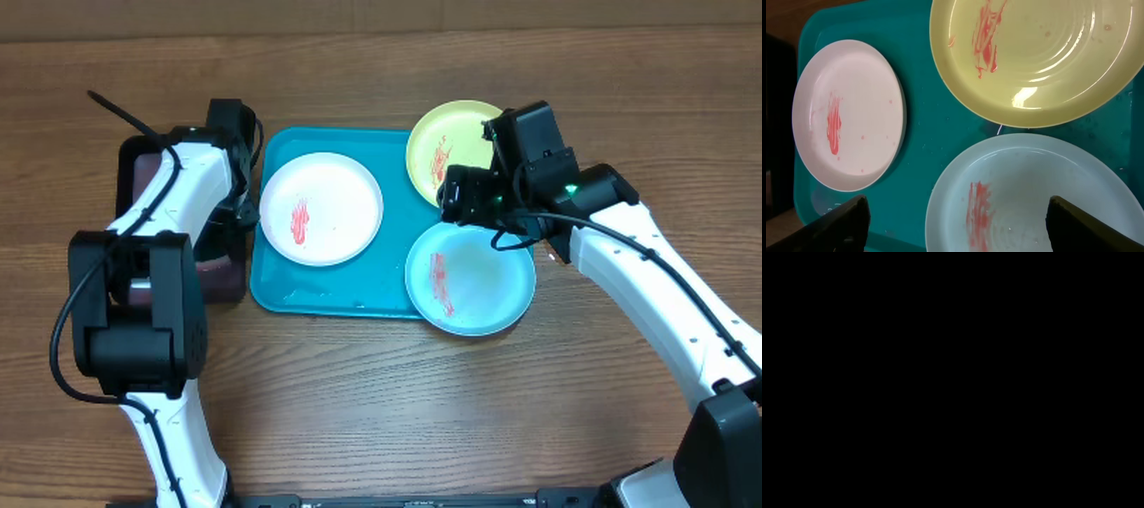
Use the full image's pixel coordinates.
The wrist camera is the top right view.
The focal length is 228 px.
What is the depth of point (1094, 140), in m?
0.194
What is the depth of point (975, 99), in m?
0.221
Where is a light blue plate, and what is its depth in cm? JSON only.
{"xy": [1036, 203], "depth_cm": 20.7}
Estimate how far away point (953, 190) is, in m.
0.233
